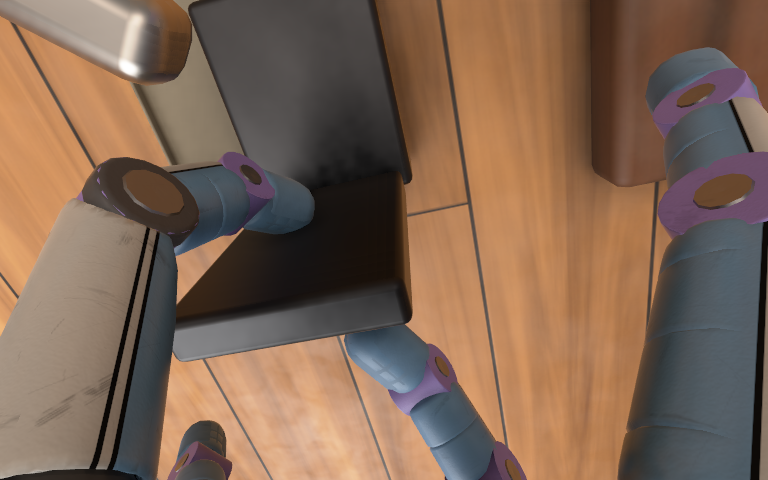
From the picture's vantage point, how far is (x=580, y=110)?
0.700 feet

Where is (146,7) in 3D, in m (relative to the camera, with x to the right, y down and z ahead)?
(-0.044, -0.043, 0.071)

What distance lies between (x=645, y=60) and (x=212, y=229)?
191 millimetres

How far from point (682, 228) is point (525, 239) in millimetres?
180

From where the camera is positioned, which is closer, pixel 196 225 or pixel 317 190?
pixel 196 225

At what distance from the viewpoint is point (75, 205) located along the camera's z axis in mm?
74

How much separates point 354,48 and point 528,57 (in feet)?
0.32

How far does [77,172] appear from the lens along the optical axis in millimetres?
238

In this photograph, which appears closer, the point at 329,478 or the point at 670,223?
the point at 670,223

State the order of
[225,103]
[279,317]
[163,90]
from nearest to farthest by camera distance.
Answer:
[279,317]
[225,103]
[163,90]

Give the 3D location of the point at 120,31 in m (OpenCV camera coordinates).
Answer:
(-0.048, -0.038, 0.071)

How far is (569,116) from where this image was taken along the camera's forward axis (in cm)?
21.5

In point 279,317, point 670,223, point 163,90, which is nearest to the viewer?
point 670,223

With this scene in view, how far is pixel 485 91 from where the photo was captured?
211 mm

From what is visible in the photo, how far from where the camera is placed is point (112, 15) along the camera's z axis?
70mm

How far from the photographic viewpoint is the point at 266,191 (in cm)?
12.4

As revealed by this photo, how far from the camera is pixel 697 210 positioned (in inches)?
2.82

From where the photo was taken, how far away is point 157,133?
21.7cm

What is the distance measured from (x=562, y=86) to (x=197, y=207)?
198mm

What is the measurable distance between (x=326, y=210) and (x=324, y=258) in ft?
0.15

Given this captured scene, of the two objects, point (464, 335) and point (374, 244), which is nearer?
point (374, 244)

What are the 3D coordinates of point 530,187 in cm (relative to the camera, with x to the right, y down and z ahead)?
(8.9, -3.2, 23.3)

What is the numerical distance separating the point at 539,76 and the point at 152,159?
229mm
